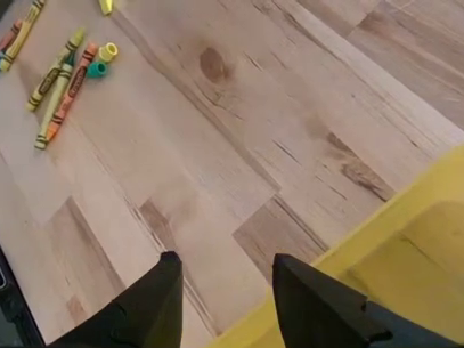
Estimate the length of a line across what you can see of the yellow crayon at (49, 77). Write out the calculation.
Actual span ≈ 9.0 cm
Edges: (29, 108), (83, 28)
Span in pixels = √((83 - 29)² + (108 - 28)²) = 97 px
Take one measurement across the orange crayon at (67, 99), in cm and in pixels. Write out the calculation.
Actual span ≈ 9.5 cm
Edges: (47, 142), (94, 44)
Span in pixels = √((94 - 47)² + (142 - 44)²) = 109 px
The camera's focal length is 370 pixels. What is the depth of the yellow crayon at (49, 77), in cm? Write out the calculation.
Distance from the camera = focal length · actual span / span in pixels = 370 · 9.0 / 97 = 34.3 cm
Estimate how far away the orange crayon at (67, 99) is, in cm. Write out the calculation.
Distance from the camera = focal length · actual span / span in pixels = 370 · 9.5 / 109 = 32.2 cm
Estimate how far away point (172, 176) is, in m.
0.268
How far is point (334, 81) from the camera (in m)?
0.223
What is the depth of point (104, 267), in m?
0.286
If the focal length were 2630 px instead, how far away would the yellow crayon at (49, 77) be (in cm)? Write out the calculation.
Distance from the camera = focal length · actual span / span in pixels = 2630 · 9.0 / 97 = 244.0 cm
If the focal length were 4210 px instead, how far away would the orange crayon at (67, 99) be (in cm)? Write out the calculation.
Distance from the camera = focal length · actual span / span in pixels = 4210 · 9.5 / 109 = 366.9 cm
